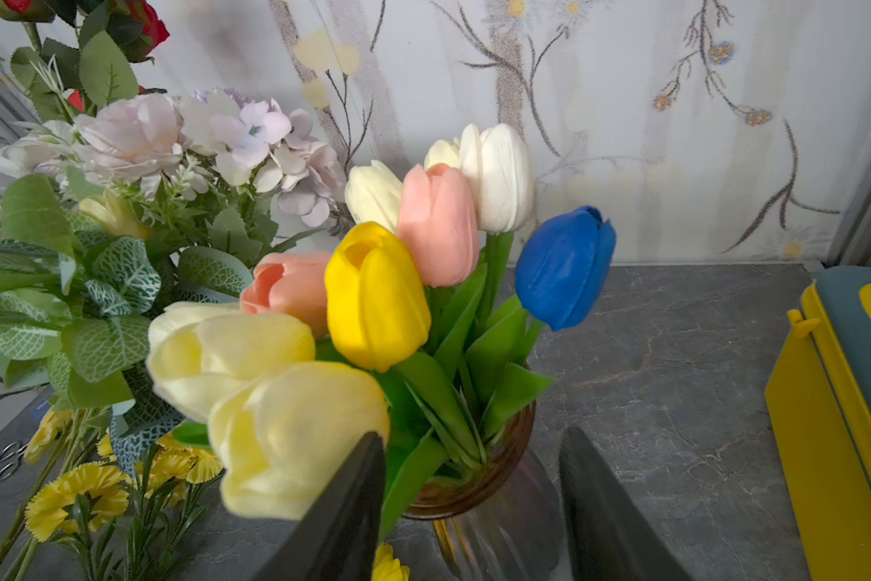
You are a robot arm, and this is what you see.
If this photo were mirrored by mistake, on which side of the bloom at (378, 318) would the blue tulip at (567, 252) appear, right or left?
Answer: left
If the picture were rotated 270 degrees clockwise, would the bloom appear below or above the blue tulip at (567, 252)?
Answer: below
